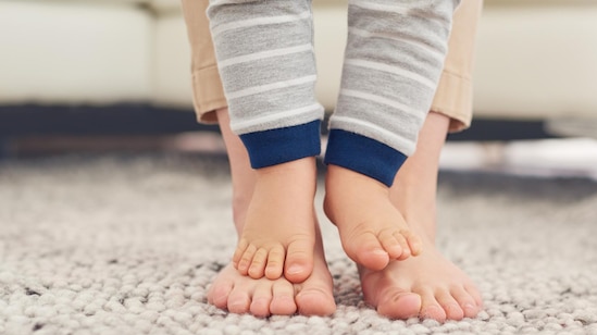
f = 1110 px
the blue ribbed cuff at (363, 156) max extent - 60 mm.
